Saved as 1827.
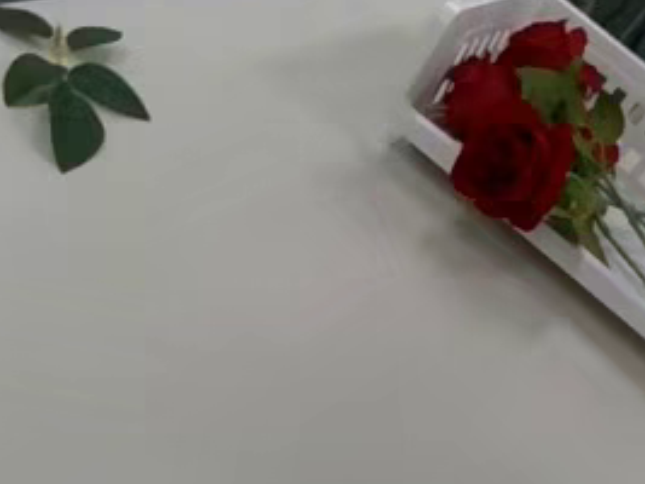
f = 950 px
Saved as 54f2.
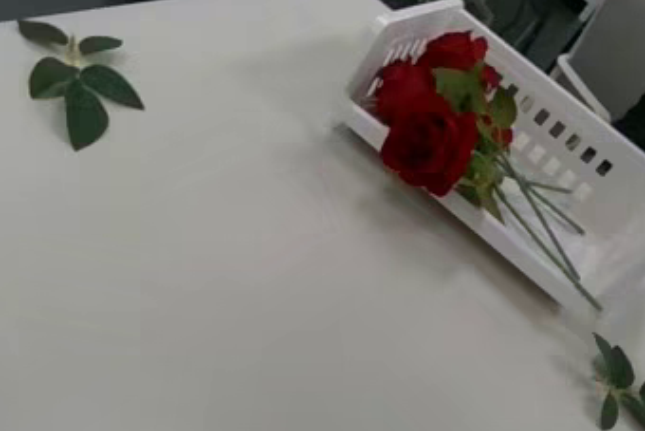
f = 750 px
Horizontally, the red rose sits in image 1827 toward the right.
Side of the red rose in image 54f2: right.
